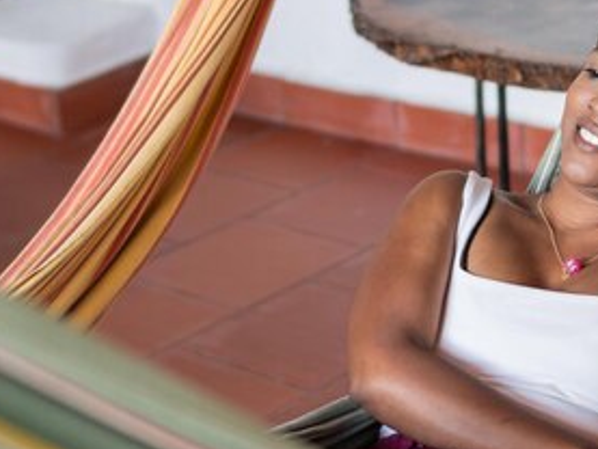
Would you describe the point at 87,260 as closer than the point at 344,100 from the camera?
Yes

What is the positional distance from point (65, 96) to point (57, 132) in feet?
0.24

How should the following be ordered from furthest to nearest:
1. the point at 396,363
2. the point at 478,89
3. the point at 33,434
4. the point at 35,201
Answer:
the point at 35,201
the point at 478,89
the point at 396,363
the point at 33,434

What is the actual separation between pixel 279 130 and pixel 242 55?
5.30ft

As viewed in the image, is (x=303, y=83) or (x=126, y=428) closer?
(x=126, y=428)

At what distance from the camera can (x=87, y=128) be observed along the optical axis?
3.55 meters

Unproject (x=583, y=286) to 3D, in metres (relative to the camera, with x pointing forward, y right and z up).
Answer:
(1.64, 0.25, -0.05)

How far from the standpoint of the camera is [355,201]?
3113 millimetres

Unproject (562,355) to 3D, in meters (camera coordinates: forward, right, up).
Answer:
(1.58, 0.23, -0.11)

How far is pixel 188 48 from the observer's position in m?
1.82

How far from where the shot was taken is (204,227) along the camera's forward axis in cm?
304

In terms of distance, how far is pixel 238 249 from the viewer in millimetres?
2948

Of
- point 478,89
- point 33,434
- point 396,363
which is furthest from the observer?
point 478,89

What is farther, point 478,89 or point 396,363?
point 478,89

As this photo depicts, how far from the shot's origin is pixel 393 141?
334 cm

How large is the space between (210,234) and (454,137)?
51 cm

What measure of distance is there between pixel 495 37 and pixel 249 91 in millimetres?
1245

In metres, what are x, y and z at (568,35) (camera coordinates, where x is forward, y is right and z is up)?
(2.34, 0.34, 0.24)

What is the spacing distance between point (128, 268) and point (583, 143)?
477mm

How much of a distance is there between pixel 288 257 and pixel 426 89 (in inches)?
20.8

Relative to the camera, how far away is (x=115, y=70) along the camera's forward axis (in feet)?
11.8

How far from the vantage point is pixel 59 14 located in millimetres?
3655

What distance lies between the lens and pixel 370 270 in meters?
1.67
